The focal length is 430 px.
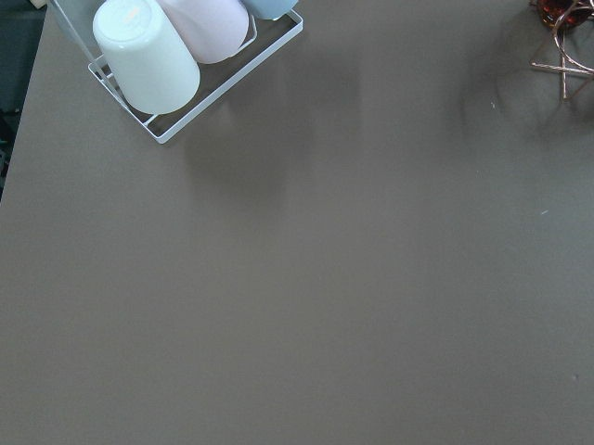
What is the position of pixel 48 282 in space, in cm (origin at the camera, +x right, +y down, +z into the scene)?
(-26.0, 6.0, 45.0)

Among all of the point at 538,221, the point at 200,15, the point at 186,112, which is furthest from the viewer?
the point at 186,112

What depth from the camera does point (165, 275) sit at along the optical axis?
452mm

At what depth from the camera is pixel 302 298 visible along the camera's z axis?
0.444m

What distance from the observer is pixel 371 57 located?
1.728ft

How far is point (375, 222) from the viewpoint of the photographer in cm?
46.6

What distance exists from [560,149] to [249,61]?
37.6cm

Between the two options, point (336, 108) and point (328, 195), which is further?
point (336, 108)

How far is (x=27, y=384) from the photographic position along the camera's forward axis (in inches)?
16.60

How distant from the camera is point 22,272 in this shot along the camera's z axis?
45.3 cm

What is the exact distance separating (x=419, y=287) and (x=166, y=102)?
12.15 inches

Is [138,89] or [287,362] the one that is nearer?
[138,89]

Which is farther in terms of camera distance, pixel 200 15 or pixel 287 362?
pixel 287 362

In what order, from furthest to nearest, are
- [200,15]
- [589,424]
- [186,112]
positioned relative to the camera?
[186,112] > [589,424] > [200,15]

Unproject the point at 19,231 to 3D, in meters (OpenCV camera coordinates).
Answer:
(-0.301, 0.007, 0.466)

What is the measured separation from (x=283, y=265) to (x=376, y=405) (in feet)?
0.538

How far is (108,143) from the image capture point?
1.625 feet

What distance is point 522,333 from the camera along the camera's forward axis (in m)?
0.433

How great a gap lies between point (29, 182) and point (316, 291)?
1.123ft

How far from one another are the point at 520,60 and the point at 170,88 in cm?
41.6

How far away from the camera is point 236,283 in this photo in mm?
449

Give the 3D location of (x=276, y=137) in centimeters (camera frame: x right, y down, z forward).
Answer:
(-2.5, -10.1, 49.6)

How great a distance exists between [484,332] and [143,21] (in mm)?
420
